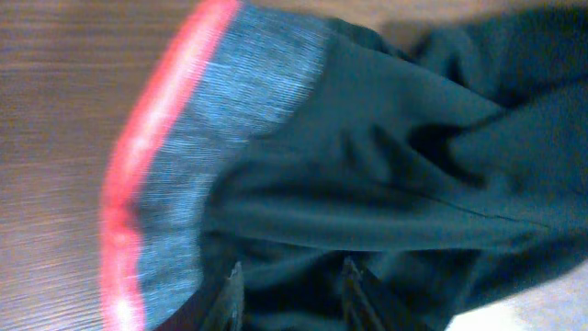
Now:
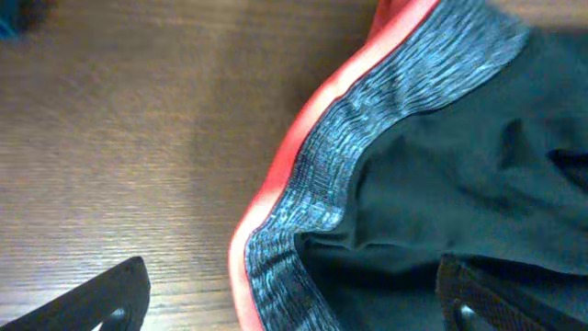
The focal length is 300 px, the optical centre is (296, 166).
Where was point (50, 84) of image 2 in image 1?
out of view
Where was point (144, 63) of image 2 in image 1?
out of view
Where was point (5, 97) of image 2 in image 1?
out of view
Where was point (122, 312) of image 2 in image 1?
on the gripper
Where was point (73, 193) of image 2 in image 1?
out of view
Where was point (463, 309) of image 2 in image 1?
on the gripper
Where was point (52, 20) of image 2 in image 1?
out of view
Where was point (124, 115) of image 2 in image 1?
out of view
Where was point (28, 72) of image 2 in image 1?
out of view
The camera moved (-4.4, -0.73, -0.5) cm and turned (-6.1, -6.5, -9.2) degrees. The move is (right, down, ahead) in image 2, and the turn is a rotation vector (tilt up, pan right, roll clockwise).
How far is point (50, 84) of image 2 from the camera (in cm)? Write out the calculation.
Same point in image 1: out of view, so can't triangulate
Depth by eye ≈ 15.7 cm
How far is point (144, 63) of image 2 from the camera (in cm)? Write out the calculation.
Same point in image 1: out of view, so can't triangulate
Depth by eye ≈ 16.0 cm
